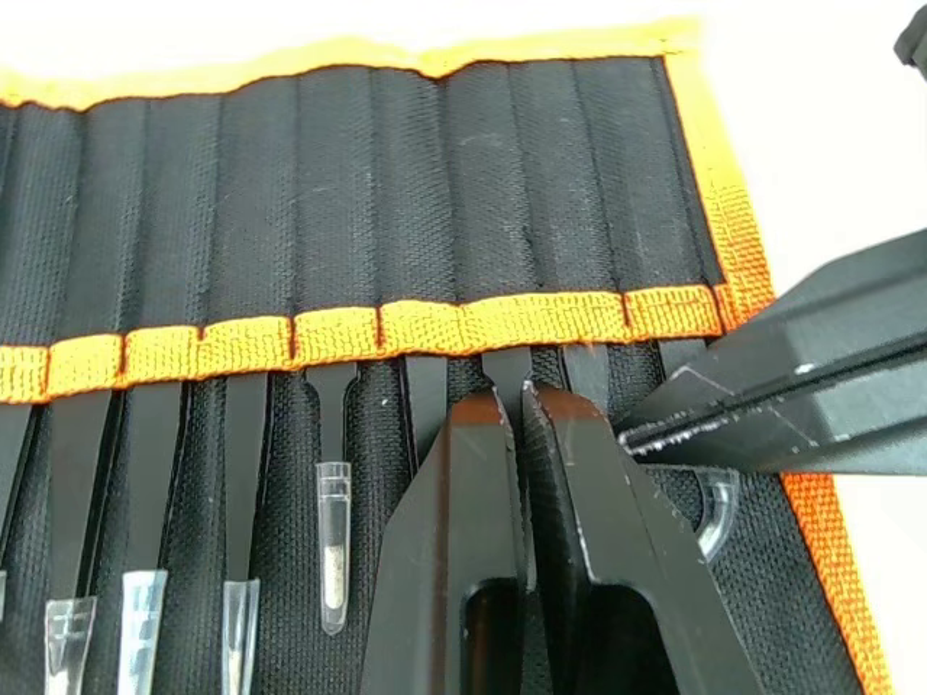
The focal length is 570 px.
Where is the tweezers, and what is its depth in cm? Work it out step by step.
Position in the image: (332, 433)
Endpoints: (331, 365), (331, 634)
Size in the image = 634 - 365 = 269 px
Real size ≈ 4.6 cm
Depth = focal length * real size / size in the image = 570 * 4.6 / 269 = 9.7 cm
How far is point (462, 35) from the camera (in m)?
0.136
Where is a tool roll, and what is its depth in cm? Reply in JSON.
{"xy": [362, 188], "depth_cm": 12.0}
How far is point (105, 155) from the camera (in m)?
0.127
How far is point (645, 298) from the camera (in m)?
0.112
